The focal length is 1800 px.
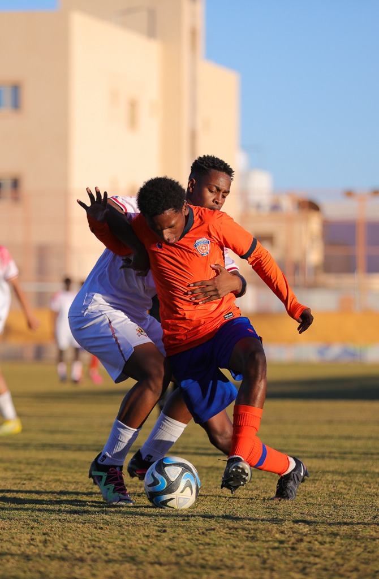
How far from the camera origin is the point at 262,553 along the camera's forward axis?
708 cm

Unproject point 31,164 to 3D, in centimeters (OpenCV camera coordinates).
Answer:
(-594, -468, 6756)

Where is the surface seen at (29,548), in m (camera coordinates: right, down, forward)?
(-0.65, 1.06, 7.34)

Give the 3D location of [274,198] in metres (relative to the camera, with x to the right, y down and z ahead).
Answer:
(2.60, -2.81, 55.28)

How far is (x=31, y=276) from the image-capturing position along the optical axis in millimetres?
59969

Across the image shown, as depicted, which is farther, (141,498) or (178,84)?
(178,84)

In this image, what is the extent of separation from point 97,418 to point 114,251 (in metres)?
12.7

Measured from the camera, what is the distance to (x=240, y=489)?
11031 millimetres

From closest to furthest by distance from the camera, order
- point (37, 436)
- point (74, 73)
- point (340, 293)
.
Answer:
point (37, 436) → point (340, 293) → point (74, 73)

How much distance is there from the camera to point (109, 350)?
1002cm

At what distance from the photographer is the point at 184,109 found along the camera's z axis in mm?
77812

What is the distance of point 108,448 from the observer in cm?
993

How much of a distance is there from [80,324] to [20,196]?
52.9 metres

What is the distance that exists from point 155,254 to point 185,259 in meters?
0.16

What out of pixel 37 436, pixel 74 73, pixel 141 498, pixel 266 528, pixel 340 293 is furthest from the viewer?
pixel 74 73

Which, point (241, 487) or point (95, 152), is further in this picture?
point (95, 152)

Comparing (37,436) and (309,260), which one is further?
(309,260)

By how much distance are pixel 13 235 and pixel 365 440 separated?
4745 centimetres

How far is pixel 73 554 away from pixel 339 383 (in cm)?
2976

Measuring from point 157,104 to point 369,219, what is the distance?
24524mm

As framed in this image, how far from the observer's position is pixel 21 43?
221ft

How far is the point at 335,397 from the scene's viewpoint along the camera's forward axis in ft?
96.7

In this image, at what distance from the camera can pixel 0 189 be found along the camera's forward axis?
222 ft
